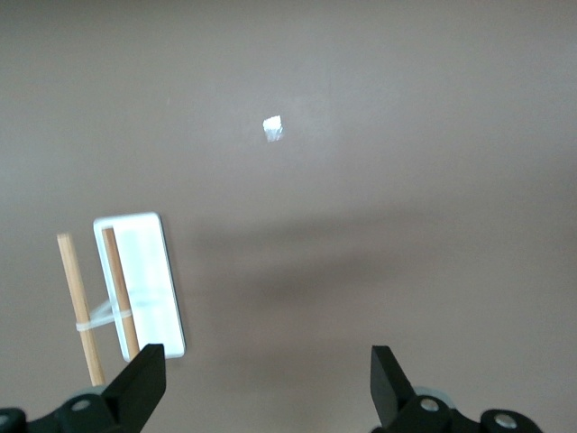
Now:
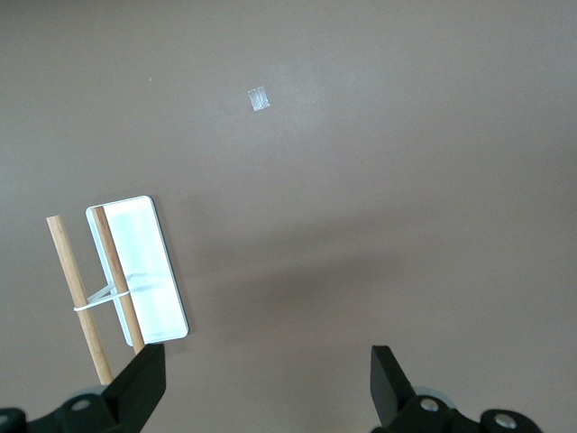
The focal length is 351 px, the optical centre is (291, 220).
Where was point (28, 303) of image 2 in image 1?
[27, 309]
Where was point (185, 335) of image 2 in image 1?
[182, 354]
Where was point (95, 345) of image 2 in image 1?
[94, 364]
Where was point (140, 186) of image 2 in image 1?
[149, 202]
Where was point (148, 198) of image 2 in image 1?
[156, 214]
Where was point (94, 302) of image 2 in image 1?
[96, 320]
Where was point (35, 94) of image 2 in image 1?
[52, 105]
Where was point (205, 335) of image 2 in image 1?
[201, 353]
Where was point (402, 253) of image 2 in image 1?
[403, 288]
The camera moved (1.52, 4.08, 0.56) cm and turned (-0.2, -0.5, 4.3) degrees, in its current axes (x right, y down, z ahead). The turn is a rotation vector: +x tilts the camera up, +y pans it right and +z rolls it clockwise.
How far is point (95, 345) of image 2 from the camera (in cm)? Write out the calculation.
Match in image 1: (94, 364)
Lens distortion: small
Corrected for the turn = (94, 364) rotated by (0.2, 0.5, -4.3) degrees = (110, 376)
Parallax in y = 376 - 345 = 31 px
Pixels from centre = 376 - 220 = 156 px
Depth = (focal length * move down - pixels from centre * move ahead) / parallax = (351 * 4.08 - 156 * 0.56) / 31 = (1432.08 - 87.36) / 31 = 1344.72 / 31 = 43.4 cm
